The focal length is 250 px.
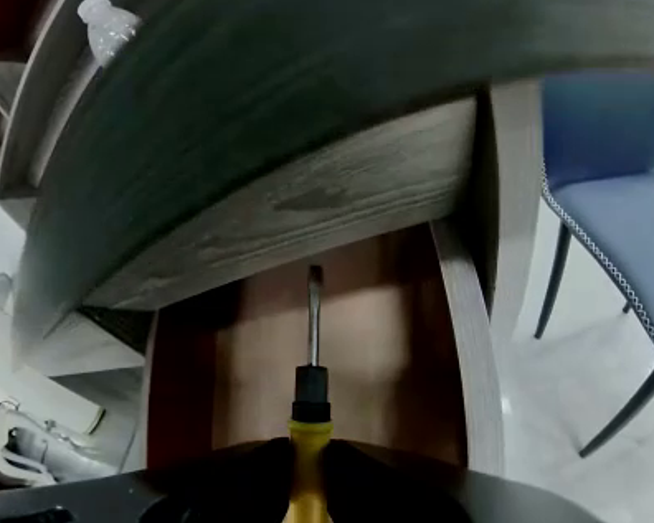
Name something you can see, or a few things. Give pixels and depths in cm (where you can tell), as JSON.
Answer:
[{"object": "screwdriver", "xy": [304, 495], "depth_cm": 7.6}, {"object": "blue chair", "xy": [653, 248]}, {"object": "open drawer", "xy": [466, 365], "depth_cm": 6.1}]

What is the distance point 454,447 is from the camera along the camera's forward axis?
8.2 cm

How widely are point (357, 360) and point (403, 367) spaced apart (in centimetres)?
2.5

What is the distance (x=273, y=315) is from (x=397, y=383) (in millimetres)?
93

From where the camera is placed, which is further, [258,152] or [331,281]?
[331,281]

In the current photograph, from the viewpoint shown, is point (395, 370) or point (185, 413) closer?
point (395, 370)

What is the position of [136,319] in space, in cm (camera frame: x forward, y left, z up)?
(13.7, 12.8, -3.4)

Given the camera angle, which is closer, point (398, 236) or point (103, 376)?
point (398, 236)

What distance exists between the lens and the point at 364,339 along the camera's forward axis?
12.7 centimetres

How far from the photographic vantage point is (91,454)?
1.829 feet

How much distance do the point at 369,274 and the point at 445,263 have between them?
6.7 cm

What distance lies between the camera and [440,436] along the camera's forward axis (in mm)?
88

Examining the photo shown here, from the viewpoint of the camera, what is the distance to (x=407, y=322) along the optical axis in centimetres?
12.0

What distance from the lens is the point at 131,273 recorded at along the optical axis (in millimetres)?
93

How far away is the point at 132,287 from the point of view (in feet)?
0.35

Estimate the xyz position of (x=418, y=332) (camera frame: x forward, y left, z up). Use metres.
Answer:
(0.115, -0.045, -0.033)

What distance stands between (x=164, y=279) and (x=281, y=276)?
0.277ft

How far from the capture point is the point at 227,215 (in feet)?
0.24
